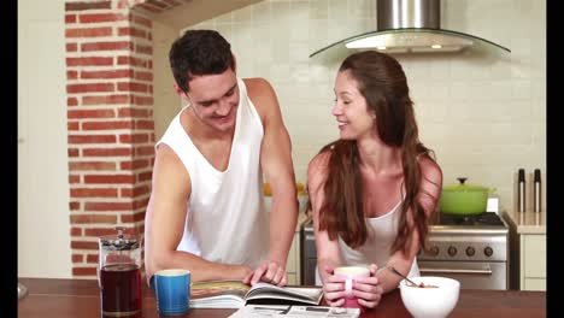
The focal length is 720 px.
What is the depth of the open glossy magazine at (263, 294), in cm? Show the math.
Edges: (191, 294), (322, 294)
Actual size ≈ 33.7 cm
Size in the image = 322 - 191 = 131 px
Depth = focal length × actual size / size in the image = 720 × 33.7 / 131 = 185.2 cm
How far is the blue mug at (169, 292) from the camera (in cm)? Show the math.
Edges: (171, 269), (171, 316)
Actual size ≈ 11.7 cm
Size in the image = 316 - 269 = 47 px
Depth = focal length × actual size / size in the image = 720 × 11.7 / 47 = 179.2 cm
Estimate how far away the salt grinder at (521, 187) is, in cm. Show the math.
Edges: (521, 168), (521, 212)
Actual size ≈ 26.0 cm
Size in the image = 212 - 168 = 44 px
Depth = focal length × actual size / size in the image = 720 × 26.0 / 44 = 425.5 cm
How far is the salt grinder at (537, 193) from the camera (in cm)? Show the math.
Edges: (537, 168), (537, 213)
Actual size ≈ 25.8 cm
Size in the image = 213 - 168 = 45 px
Depth = focal length × actual size / size in the image = 720 × 25.8 / 45 = 412.8 cm
